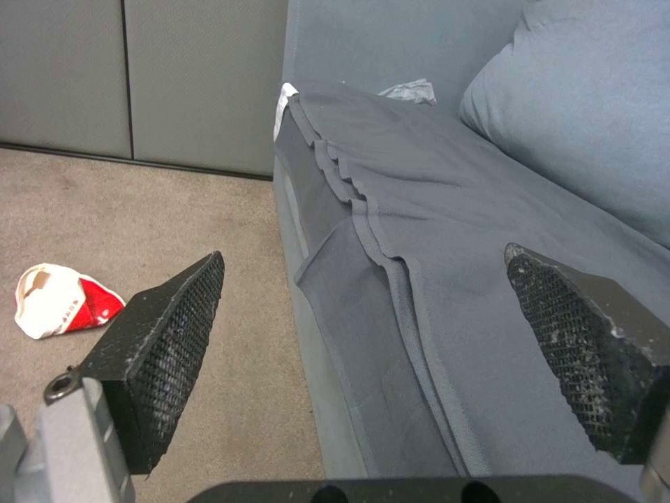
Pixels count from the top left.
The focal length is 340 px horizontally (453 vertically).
the spot at (497, 82) distance from lens ... 659mm
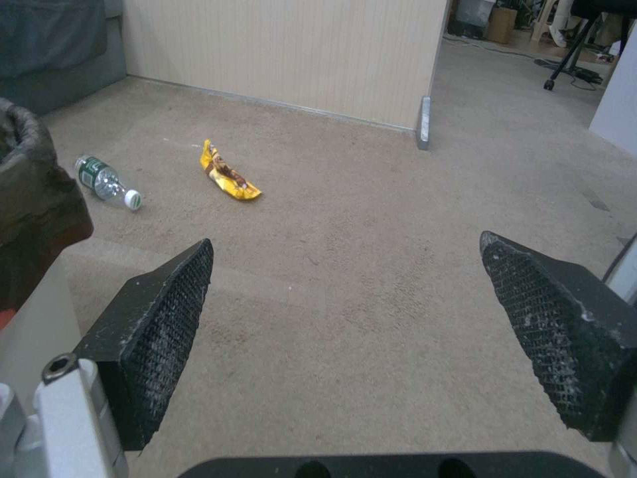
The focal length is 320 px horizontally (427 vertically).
the spot at (48, 62) distance from lens ... 942mm
